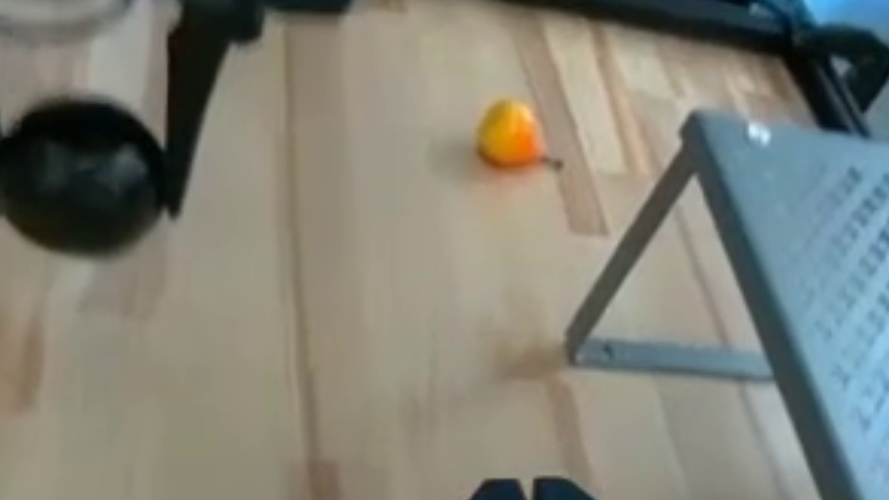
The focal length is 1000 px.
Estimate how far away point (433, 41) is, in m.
0.58
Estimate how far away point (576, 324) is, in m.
0.45
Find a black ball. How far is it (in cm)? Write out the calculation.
Position in the image: (77, 172)
Edge pixels: (76, 102), (76, 254)
Span in the image = 254 - 102 = 152 px
Physical span ≈ 5.3 cm
Depth = focal length · physical span / span in the image = 1000 · 5.3 / 152 = 34.9 cm
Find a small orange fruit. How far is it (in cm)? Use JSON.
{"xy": [509, 126], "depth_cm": 51.1}
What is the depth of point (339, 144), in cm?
50.0
